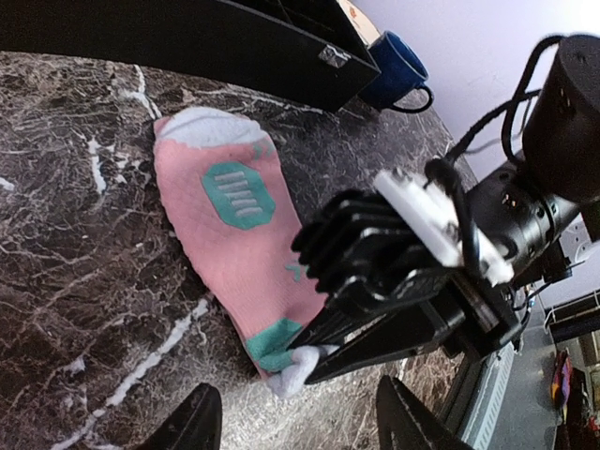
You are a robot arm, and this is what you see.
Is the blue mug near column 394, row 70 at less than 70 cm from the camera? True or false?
true
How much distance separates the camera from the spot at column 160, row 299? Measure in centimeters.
16.3 cm
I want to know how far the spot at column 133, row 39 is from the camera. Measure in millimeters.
189 mm
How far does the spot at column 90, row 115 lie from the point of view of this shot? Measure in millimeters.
175 mm
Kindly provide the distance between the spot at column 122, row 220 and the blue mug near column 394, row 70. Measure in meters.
0.364 m
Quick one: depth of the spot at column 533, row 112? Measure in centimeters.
11.5 cm
